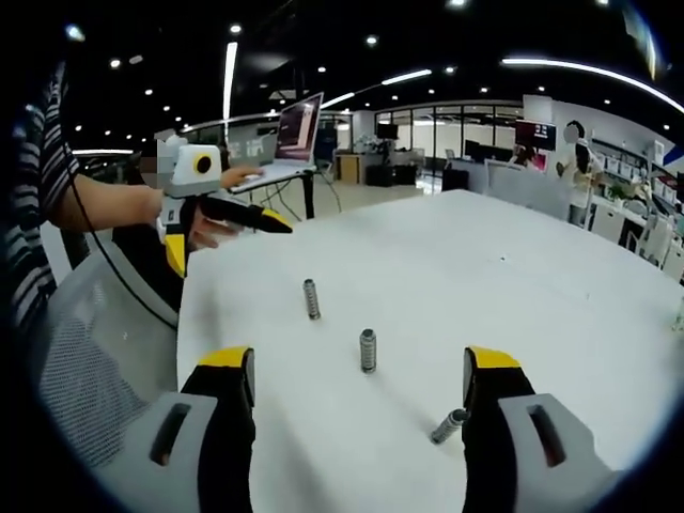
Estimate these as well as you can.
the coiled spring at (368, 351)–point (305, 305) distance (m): 0.15
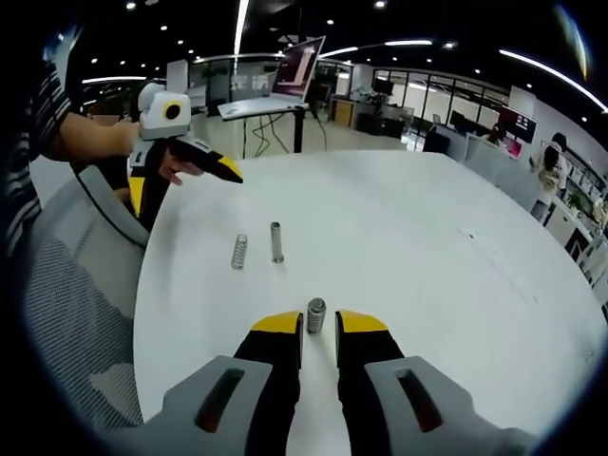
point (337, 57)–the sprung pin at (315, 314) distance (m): 6.95
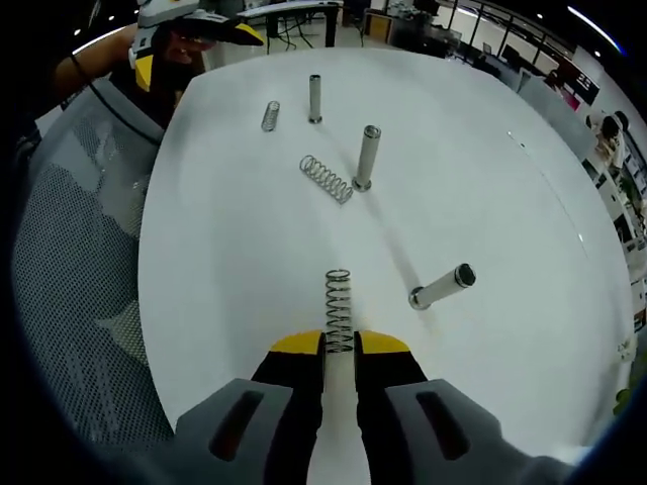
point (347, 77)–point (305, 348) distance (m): 0.40
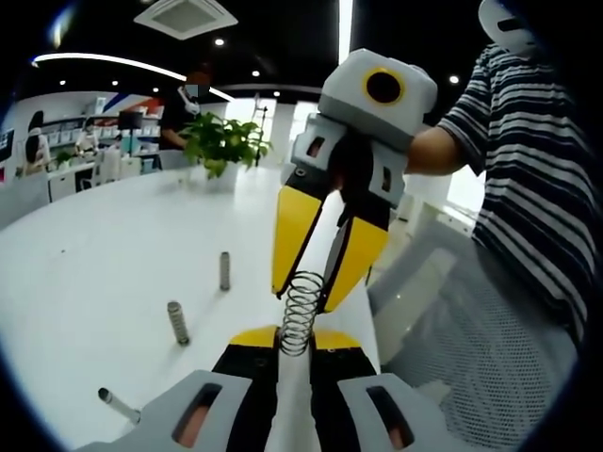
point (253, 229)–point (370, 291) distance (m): 0.30
